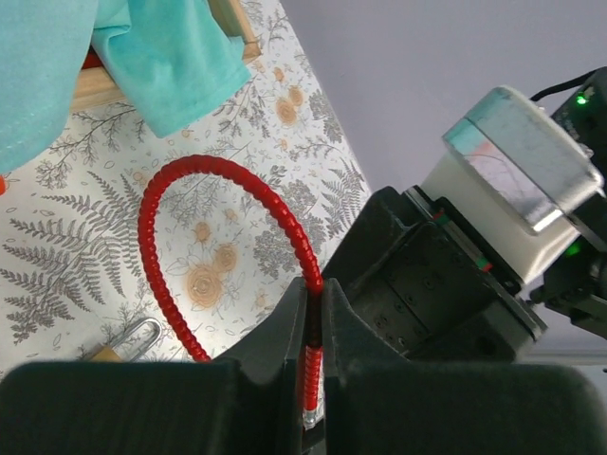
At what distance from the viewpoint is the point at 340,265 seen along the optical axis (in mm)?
185

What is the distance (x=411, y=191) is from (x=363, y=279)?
44 mm

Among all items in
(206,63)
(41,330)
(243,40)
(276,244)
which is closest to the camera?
(41,330)

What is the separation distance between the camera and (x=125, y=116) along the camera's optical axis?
0.391 m

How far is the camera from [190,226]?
42.1 centimetres

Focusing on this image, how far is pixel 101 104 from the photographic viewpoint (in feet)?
1.199

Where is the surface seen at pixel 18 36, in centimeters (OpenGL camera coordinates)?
(-5.4, 3.6, -8.0)

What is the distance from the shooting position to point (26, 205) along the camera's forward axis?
12.42 inches

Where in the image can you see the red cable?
[201,164]

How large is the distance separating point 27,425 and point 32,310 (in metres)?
0.331

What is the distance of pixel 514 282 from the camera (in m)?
0.155

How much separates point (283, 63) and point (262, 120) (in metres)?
0.116

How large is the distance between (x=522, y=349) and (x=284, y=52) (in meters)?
0.556

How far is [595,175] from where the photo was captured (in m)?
0.107

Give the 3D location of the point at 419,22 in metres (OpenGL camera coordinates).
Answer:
(0.172, 0.303, -0.594)

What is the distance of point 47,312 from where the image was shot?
31.3 centimetres

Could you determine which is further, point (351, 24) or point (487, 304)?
point (351, 24)

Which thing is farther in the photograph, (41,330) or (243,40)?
(243,40)
